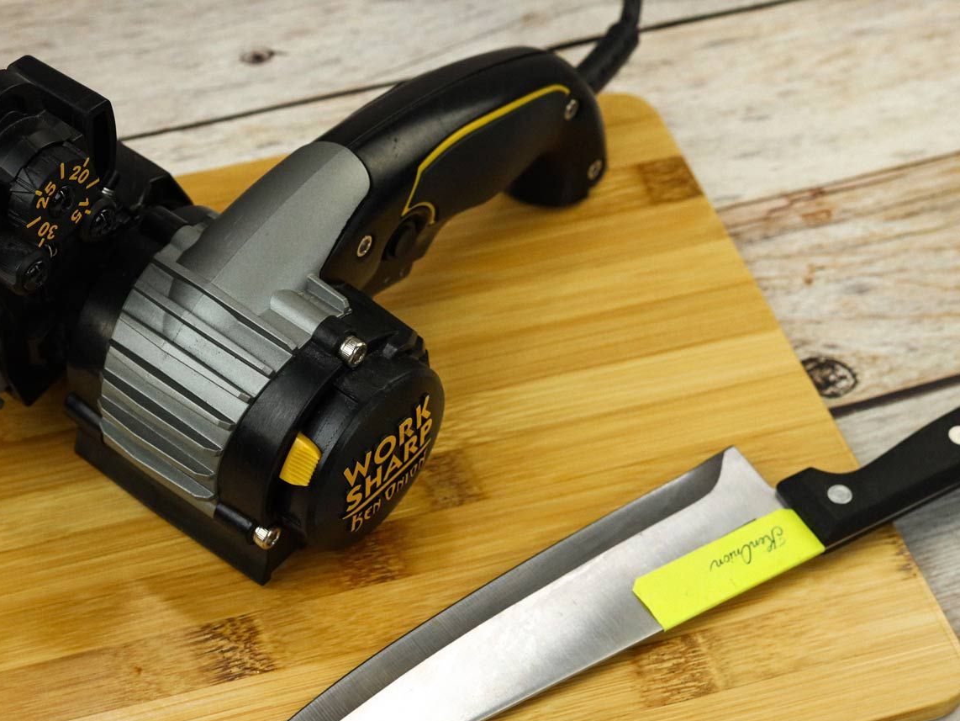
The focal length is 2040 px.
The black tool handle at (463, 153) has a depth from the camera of 66.0cm.
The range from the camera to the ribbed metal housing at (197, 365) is 60.2cm.
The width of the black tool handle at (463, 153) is 4.6cm.
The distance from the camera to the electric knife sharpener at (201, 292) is 60.8cm.
